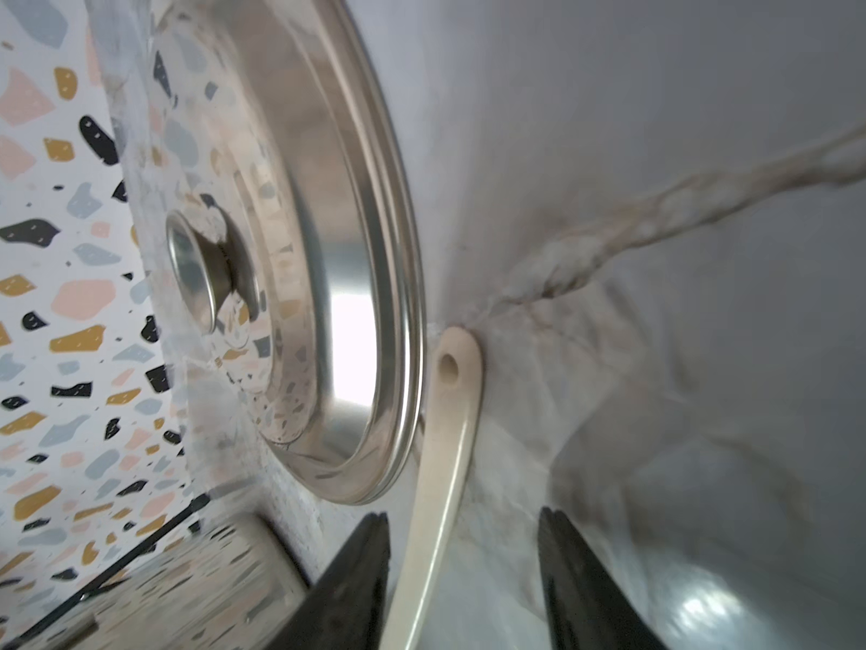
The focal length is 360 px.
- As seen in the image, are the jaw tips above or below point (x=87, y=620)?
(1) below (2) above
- (2) above
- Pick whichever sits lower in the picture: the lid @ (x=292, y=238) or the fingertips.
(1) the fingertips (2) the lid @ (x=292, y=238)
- (1) the fingertips
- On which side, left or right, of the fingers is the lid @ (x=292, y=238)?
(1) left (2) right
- (1) left
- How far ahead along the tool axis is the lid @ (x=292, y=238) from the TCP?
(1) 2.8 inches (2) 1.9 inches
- (1) 2.8 inches
